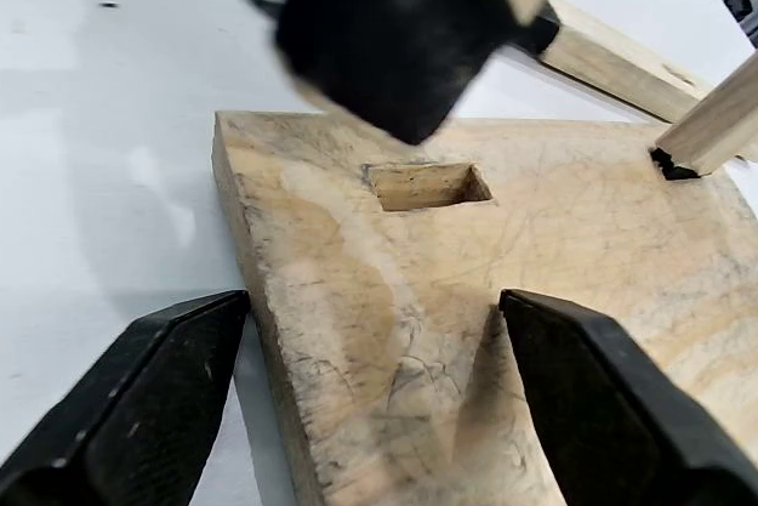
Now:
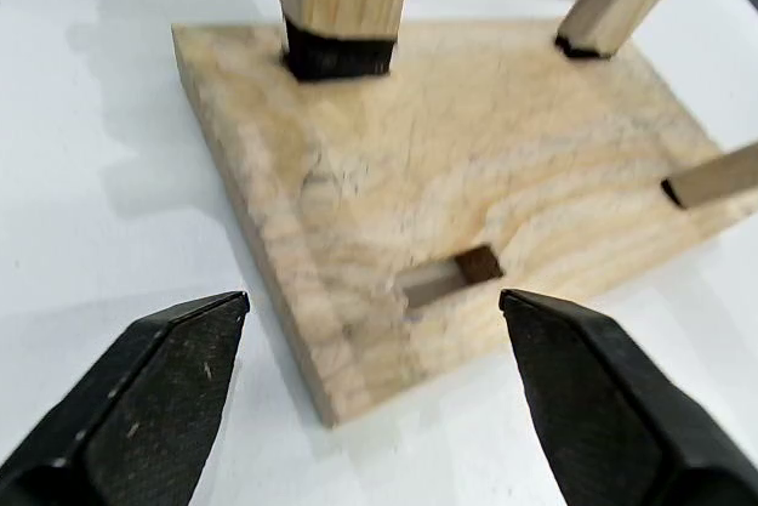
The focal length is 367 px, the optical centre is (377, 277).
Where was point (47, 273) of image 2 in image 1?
[62, 368]
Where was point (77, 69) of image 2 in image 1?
[180, 108]
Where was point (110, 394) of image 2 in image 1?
on the gripper
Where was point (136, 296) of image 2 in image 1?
hidden
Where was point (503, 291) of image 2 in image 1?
on the gripper
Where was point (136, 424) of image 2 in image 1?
on the gripper
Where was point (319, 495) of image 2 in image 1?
out of view
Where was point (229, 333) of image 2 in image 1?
on the gripper
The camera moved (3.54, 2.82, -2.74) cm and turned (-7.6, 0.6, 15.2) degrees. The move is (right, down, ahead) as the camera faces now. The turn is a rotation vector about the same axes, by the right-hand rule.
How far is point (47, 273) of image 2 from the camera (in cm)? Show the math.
Match in image 1: (62, 368)
Lens distortion: small
Without the rotation = (62, 368) rotated by (7.6, -0.6, -15.2) degrees = (95, 396)
Disparity in y = 396 - 273 = 123 px
Pixels from centre = 396 - 277 = 119 px
Depth = (focal length * move down - pixels from centre * move ahead) / disparity = (367 * 2.82 - 119 * (-2.74)) / 123 = (1034.94 - (-326.06)) / 123 = 1361 / 123 = 11.1 cm
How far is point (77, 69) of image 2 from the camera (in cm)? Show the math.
Match in image 1: (180, 108)
Lens distortion: small
Without the rotation = (180, 108) rotated by (7.6, -0.6, -15.2) degrees = (115, 108)
Disparity in y = 108 - 69 = 39 px
Pixels from centre = 108 - 277 = -169 px
Depth = (focal length * move down - pixels from centre * move ahead) / disparity = (367 * 2.82 - (-169) * (-2.74)) / 39 = (1034.94 - 463.06) / 39 = 571.88 / 39 = 14.7 cm
